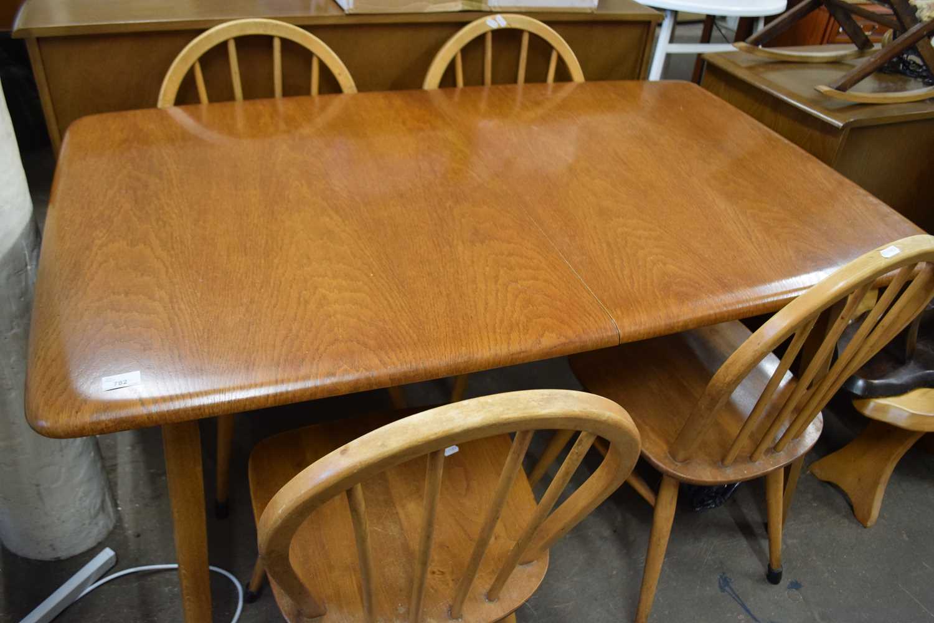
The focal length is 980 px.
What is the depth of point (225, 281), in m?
1.335
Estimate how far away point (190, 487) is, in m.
1.312
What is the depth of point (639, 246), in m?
1.485
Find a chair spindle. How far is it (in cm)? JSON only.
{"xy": [861, 346], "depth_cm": 146.5}
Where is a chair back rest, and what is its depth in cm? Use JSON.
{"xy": [235, 65], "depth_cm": 183.3}
